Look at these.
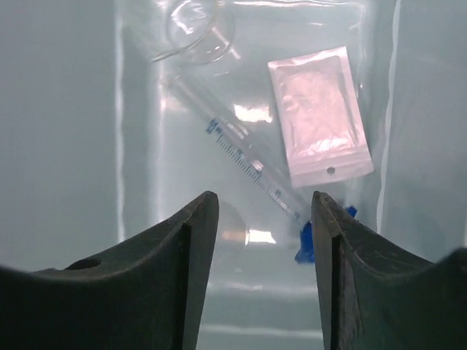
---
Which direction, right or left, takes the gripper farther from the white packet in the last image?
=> left
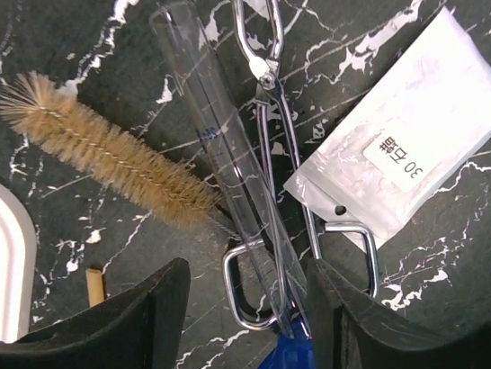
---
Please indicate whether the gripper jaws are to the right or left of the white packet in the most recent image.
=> left
